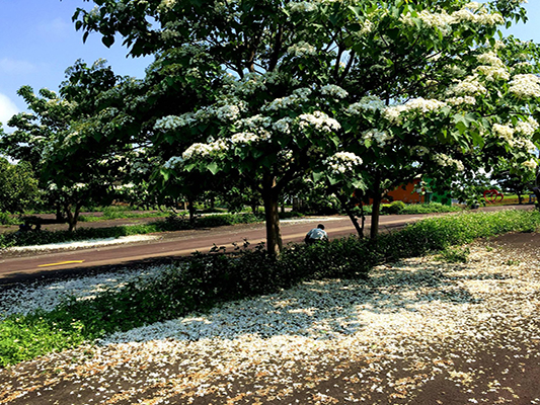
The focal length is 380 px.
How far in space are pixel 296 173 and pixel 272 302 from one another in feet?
11.0

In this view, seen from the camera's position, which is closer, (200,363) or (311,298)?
(200,363)

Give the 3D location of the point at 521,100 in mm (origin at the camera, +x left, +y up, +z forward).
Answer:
(-3977, 1610, 5962)

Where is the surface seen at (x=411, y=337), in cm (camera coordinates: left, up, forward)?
(-221, -211, 590)

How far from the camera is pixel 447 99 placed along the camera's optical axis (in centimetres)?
612

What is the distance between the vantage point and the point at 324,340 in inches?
232

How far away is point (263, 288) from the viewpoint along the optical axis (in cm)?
859

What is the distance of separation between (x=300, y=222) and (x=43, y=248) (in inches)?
775

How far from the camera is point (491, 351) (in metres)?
5.32

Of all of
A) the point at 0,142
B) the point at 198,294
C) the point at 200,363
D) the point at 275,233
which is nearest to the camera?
the point at 200,363

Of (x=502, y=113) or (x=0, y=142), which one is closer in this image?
(x=502, y=113)

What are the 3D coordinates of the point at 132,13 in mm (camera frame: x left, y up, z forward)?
(2916, 4001, 8060)

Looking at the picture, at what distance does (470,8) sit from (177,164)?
21.9 feet

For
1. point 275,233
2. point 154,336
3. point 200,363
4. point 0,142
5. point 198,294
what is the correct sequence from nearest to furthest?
1. point 200,363
2. point 154,336
3. point 198,294
4. point 275,233
5. point 0,142

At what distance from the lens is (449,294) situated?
8329mm

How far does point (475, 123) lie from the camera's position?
5.28 m

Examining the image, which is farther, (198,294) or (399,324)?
(198,294)

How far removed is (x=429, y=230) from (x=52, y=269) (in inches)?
543

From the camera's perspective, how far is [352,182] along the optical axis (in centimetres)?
557

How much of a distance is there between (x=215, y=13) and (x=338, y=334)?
657 cm

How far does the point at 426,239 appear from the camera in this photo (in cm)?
1368

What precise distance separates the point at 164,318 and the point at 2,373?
2.54 metres

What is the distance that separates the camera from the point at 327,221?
1321 inches
